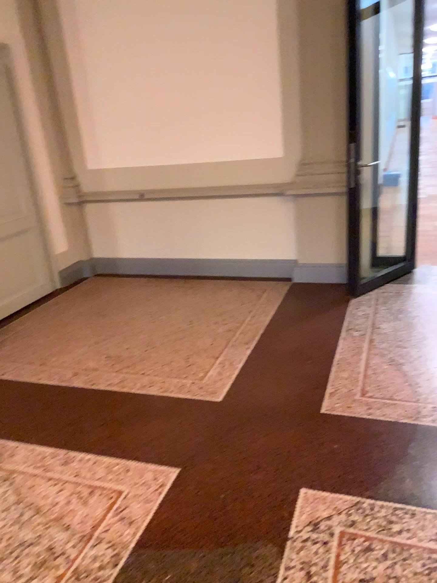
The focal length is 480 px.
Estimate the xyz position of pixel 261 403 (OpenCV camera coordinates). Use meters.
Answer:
(0.24, 0.65, 2.67)

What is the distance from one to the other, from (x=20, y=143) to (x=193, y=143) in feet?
5.21

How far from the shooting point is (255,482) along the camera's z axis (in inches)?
82.1

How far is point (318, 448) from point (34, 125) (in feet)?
13.1

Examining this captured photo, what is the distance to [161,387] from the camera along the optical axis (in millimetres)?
2945

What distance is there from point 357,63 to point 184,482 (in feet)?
11.6

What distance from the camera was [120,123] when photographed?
466 cm

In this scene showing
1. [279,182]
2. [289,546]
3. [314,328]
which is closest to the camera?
[289,546]

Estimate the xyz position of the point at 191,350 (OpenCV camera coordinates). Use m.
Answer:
(-0.18, 0.46, 3.38)

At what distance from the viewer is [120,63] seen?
4461mm

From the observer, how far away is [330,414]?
2502 mm

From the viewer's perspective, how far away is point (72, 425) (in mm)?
2619

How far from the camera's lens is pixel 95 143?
4.81 meters

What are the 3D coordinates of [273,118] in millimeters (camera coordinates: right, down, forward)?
(480, -1438, 4184)

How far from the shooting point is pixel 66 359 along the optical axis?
11.2 feet

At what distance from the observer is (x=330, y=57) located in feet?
12.5

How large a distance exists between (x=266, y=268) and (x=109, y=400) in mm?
2248

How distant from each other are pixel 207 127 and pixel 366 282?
197cm

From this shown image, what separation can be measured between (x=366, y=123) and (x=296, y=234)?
3.60 feet

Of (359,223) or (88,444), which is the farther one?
(359,223)

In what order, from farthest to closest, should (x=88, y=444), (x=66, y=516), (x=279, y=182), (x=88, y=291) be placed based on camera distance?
(x=88, y=291), (x=279, y=182), (x=88, y=444), (x=66, y=516)

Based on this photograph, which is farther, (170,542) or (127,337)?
(127,337)
